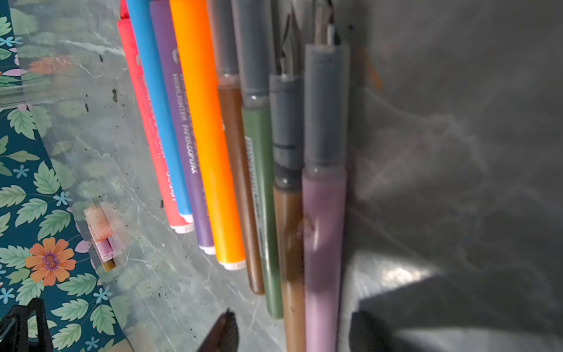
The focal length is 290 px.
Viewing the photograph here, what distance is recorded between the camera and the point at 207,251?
136 mm

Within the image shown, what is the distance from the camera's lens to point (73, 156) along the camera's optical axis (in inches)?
17.14

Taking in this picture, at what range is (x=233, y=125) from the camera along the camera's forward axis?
3.71 inches

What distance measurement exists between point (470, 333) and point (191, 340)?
0.829ft

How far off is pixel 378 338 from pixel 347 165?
0.147 feet

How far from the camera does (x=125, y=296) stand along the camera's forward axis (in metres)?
0.49

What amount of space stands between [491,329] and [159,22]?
12.5 centimetres

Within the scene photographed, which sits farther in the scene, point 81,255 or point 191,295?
point 81,255

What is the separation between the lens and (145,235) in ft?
0.89

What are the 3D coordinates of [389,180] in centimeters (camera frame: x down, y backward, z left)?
(0.1, -7.1, -2.7)

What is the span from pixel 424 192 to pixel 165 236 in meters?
0.20

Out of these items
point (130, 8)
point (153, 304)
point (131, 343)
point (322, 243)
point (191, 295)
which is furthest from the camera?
point (131, 343)

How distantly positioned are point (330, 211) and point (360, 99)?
0.03m

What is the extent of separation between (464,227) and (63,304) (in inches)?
36.71

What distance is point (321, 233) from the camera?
8.1cm

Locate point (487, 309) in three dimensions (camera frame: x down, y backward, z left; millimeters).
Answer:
(27, -65, -46)

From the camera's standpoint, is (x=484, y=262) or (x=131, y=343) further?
(x=131, y=343)

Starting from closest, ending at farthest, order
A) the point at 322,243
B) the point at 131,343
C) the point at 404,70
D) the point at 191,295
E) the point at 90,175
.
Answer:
the point at 404,70, the point at 322,243, the point at 191,295, the point at 90,175, the point at 131,343

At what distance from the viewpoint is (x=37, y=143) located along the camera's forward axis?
2.505 ft

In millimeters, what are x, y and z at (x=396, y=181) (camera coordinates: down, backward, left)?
(1, -70, -28)

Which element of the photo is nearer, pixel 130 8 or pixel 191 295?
pixel 130 8

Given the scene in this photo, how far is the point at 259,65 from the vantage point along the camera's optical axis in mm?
80

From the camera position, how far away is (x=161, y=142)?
0.13 meters
